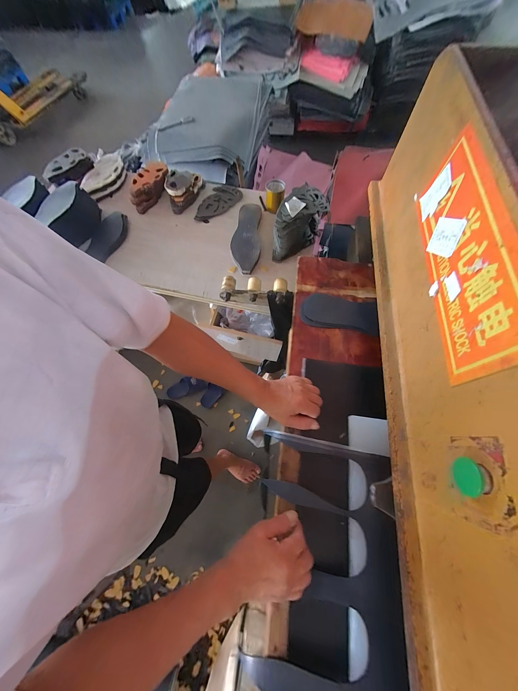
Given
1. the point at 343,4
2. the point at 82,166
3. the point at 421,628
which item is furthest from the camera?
the point at 343,4

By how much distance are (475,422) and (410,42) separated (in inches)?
94.35

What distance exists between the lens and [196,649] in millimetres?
1011

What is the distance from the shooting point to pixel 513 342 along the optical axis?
0.796ft

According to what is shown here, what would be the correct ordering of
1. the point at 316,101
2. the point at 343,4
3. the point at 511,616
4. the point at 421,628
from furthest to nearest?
the point at 316,101 → the point at 343,4 → the point at 421,628 → the point at 511,616

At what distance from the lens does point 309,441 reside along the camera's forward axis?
46.4 centimetres

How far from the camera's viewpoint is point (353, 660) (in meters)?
0.346

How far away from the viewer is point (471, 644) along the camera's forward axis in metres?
0.254

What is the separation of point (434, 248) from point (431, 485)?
1.181 ft

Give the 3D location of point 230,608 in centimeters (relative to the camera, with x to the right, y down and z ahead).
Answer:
(-3.7, 34.4, 31.4)

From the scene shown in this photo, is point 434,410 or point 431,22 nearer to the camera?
point 434,410

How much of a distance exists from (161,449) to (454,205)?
0.634 m

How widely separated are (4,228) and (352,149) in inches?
78.99

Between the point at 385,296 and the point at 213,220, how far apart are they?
749mm

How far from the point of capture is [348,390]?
596 mm

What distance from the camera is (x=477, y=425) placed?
0.277 m

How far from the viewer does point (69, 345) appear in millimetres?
242

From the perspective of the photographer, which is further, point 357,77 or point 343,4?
point 357,77

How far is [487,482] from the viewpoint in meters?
0.258

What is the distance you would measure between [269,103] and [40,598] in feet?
9.551

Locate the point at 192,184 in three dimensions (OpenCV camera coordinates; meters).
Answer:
(-0.272, -0.657, 0.980)

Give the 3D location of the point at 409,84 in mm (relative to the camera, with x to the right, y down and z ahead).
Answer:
(1053, -1830, 1681)

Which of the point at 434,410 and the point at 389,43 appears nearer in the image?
the point at 434,410
